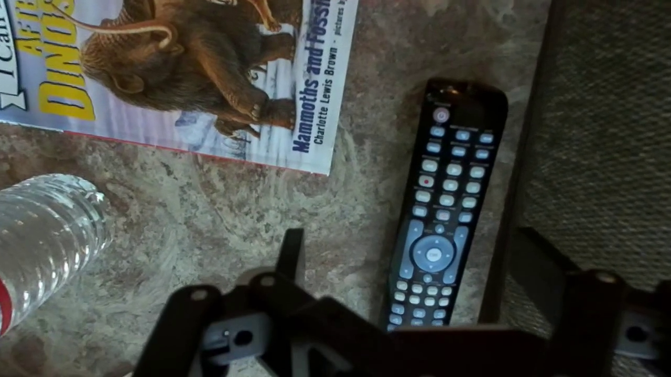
depth reading for the spot at pixel (612,346) (centimeters) ... 8.1
farther of the spot at pixel (318,239) and the remote @ (445,203) ... spot at pixel (318,239)
the spot at pixel (17,297)-to-spot at pixel (170,237) depth gap (centimeters) ... 9.0
